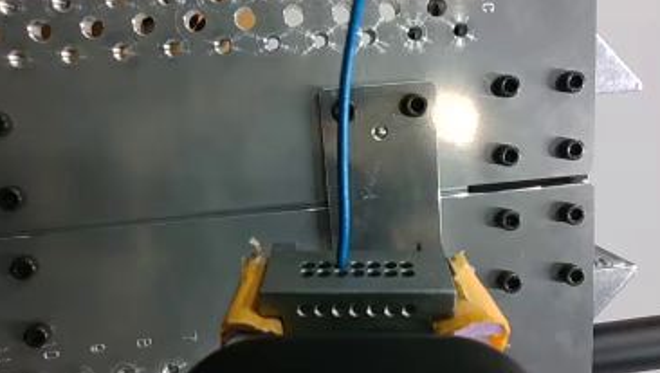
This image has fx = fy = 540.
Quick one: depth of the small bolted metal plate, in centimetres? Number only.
23.6

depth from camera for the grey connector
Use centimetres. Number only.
11.6

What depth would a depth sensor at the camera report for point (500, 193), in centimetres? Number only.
24.6

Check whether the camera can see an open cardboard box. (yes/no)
no

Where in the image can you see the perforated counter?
(145, 150)

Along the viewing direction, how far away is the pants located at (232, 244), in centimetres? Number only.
pants not found

